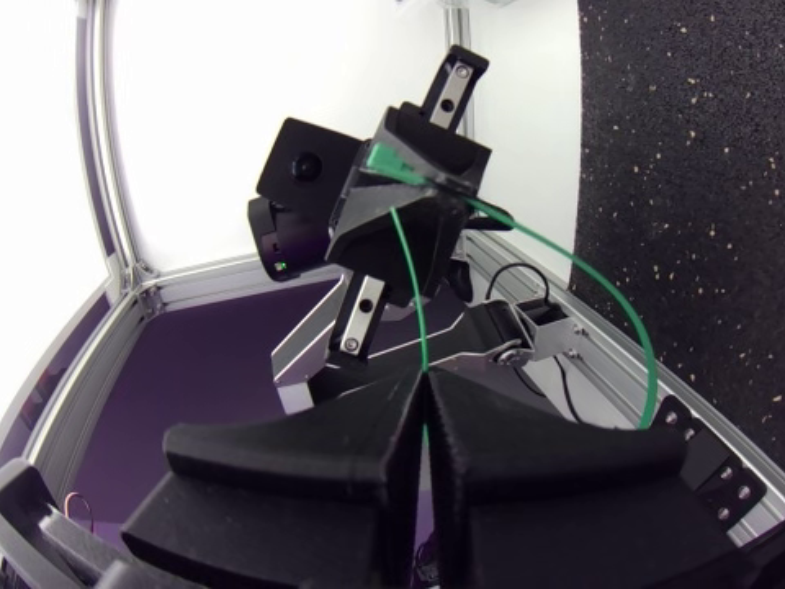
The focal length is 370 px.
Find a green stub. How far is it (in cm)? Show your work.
Pixel: (385, 162)
Opposite edges: (368, 153), (423, 181)
Apparent size = sqrt((423 - 368)^2 + (181 - 153)^2) = 62 px
True size: about 1.4 cm
Depth = focal length * true size / apparent size = 370 * 1.4 / 62 = 8.4 cm
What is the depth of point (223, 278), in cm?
68.7
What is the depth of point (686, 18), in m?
0.211
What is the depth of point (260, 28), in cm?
54.2
